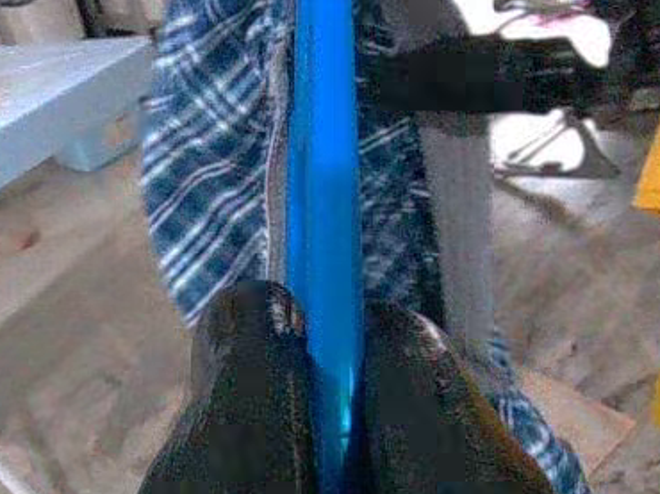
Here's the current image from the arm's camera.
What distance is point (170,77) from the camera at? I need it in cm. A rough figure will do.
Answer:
23 cm
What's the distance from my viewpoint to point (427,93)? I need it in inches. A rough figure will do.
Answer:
9 in
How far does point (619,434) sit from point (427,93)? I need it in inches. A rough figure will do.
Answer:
39 in
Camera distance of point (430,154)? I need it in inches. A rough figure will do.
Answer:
9 in
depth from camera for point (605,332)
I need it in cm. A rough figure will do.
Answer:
127 cm
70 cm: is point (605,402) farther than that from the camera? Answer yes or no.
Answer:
yes
